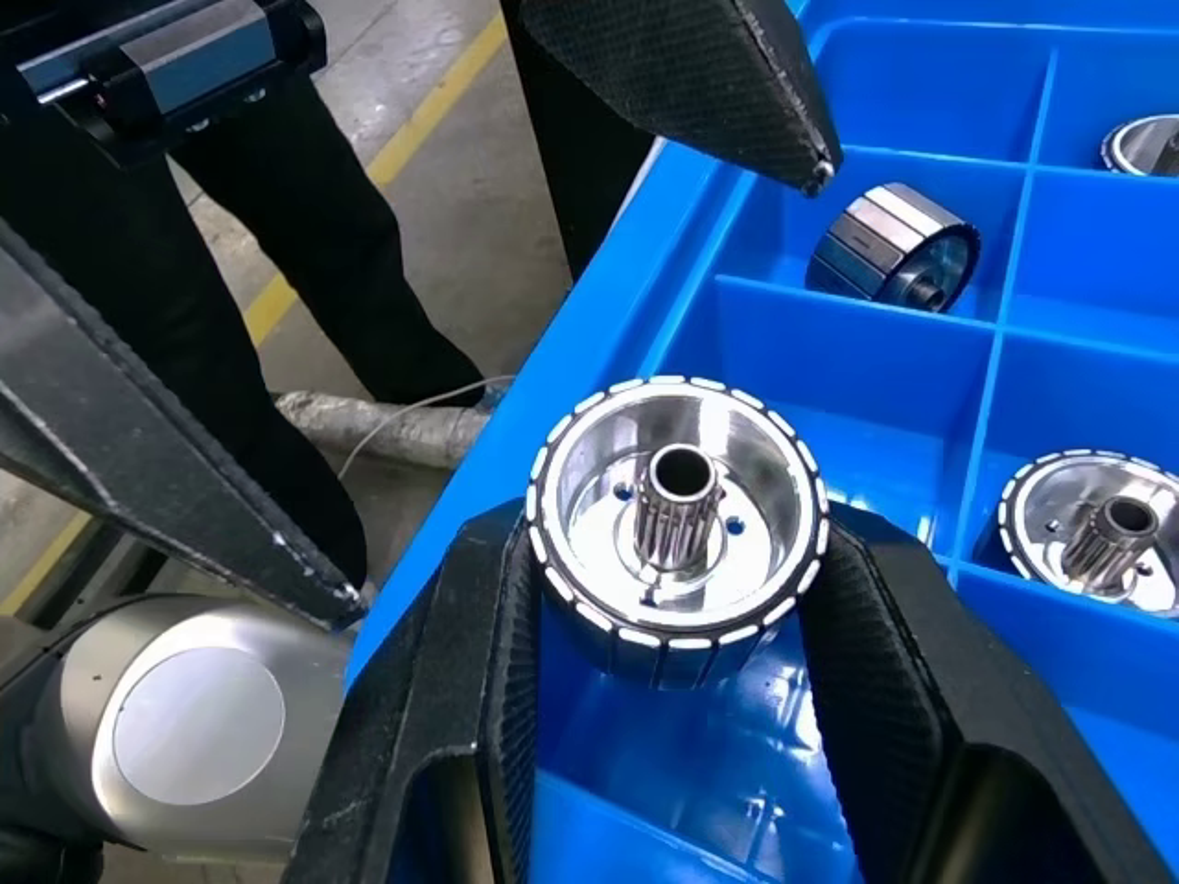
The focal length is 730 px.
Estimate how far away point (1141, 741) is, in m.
0.124
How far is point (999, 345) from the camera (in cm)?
13.6
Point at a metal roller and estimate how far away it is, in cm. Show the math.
Position in the image: (898, 249)
Opposite edges: (828, 231), (976, 260)
Size in pixels = √((976 - 828)² + (260 - 231)²) = 151 px
Physical size ≈ 3.6 cm
Depth = focal length · physical size / size in pixels = 730 · 3.6 / 151 = 17.4 cm
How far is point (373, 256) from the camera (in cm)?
83.3
